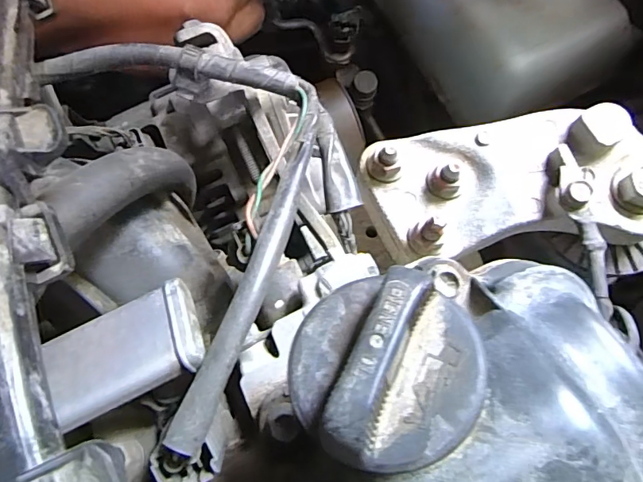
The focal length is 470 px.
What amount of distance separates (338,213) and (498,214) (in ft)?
0.262

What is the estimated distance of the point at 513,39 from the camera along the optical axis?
287 millimetres

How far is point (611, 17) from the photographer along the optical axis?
29.3 centimetres

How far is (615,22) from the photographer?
0.293m

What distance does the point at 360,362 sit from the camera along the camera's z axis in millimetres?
99

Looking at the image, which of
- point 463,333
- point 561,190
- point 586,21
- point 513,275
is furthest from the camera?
point 586,21

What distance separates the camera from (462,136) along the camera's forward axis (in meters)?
0.231

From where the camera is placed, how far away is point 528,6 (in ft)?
0.942

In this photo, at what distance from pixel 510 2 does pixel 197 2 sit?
0.189 meters

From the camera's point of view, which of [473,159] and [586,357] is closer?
[586,357]

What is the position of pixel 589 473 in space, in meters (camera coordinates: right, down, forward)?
(0.066, 0.058, 0.115)

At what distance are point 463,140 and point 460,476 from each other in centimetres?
16.1

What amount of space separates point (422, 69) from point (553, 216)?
196mm

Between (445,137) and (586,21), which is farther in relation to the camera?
(586,21)

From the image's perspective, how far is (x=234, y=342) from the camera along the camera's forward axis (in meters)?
0.140

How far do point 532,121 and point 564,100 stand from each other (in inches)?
6.18

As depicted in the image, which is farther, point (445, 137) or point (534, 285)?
point (445, 137)

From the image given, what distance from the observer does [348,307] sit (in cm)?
12.3

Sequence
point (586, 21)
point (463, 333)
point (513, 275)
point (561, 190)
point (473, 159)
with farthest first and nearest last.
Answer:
point (586, 21)
point (473, 159)
point (561, 190)
point (513, 275)
point (463, 333)

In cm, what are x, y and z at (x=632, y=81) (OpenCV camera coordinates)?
(23.0, -11.8, 34.3)

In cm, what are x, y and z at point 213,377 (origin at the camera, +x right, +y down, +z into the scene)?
(-3.1, 4.0, 13.5)

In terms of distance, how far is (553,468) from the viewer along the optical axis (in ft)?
0.380

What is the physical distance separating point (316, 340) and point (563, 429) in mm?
68
